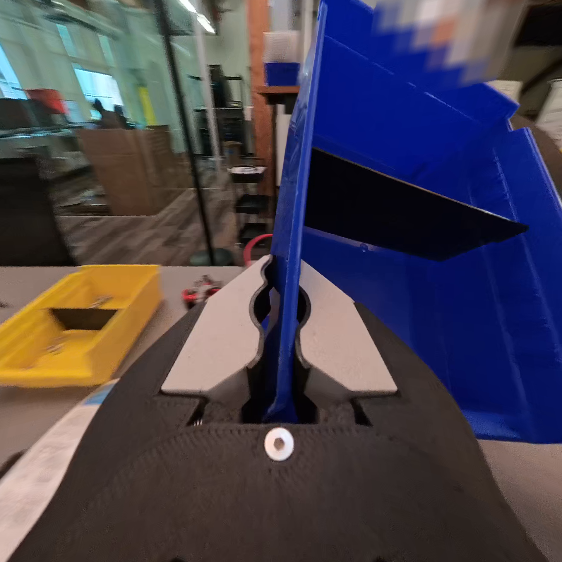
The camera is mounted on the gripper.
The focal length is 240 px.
The spot at pixel column 373, row 340 or the stiff bin near column 426, row 304, farther from camera?
[a] the stiff bin near column 426, row 304
[b] the spot at pixel column 373, row 340

a

The spot at pixel column 49, row 42 or the spot at pixel column 357, row 25, farther from camera?
[a] the spot at pixel column 357, row 25
[b] the spot at pixel column 49, row 42

b

The spot at pixel column 135, row 100 or the spot at pixel column 332, row 150, farther from camera?
[a] the spot at pixel column 135, row 100
[b] the spot at pixel column 332, row 150

a

The spot at pixel column 360, row 129 or the spot at pixel column 10, row 489, farther from camera?
[a] the spot at pixel column 360, row 129
[b] the spot at pixel column 10, row 489

b

In three-dimensional space, how far apart are the spot at pixel column 373, row 340 and the stiff bin near column 426, row 304?
[a] 0.37 m
[b] 0.20 m

b

